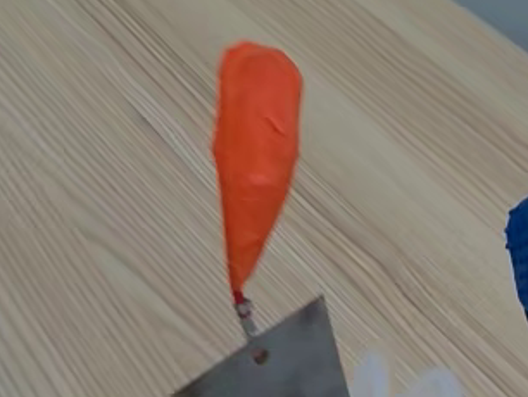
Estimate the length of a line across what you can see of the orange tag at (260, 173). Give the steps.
Physical size: about 1.6 cm
Opposite edges: (216, 171), (293, 176)
Size in the image = sqrt((293 - 216)^2 + (176 - 171)^2) = 77 px
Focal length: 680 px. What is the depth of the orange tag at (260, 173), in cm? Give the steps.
Distance = focal length * physical size / size in the image = 680 * 1.6 / 77 = 14.1 cm
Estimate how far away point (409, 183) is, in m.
0.359
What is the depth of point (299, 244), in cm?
31.9
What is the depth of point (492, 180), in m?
0.372
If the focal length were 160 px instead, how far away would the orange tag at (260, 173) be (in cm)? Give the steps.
Distance = focal length * physical size / size in the image = 160 * 1.6 / 77 = 3.3 cm
